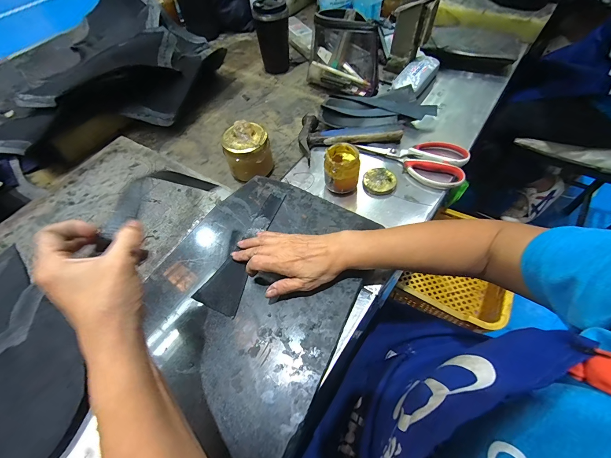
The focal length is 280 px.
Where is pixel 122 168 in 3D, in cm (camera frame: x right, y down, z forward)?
(-33.9, -11.1, 51.8)

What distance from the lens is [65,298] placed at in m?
0.206

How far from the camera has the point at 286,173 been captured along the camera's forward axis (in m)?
0.546

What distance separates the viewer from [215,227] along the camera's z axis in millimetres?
424

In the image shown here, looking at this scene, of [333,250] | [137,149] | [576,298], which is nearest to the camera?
[576,298]

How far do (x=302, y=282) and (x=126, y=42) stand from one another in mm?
725

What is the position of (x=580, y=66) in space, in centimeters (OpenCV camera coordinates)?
(76.4, -45.2, 77.8)

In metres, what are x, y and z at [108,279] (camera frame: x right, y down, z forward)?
(-0.145, 0.038, 0.207)

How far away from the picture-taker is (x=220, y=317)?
0.354 meters

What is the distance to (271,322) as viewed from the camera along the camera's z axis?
350 millimetres

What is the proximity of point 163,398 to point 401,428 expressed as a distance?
0.186 m

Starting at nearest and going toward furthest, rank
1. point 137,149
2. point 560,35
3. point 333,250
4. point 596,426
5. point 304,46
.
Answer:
point 596,426
point 333,250
point 137,149
point 304,46
point 560,35

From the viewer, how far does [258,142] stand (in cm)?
48.7

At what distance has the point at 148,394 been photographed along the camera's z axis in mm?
206

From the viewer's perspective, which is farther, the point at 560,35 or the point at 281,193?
the point at 560,35

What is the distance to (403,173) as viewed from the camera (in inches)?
20.27

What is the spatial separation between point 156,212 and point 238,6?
30.74 inches

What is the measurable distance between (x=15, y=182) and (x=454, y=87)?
96.7cm

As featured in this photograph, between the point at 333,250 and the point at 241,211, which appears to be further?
the point at 241,211

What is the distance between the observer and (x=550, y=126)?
0.847 metres

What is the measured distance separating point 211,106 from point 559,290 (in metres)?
0.731

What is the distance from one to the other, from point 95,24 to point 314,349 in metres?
1.173

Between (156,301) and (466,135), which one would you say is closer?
(156,301)
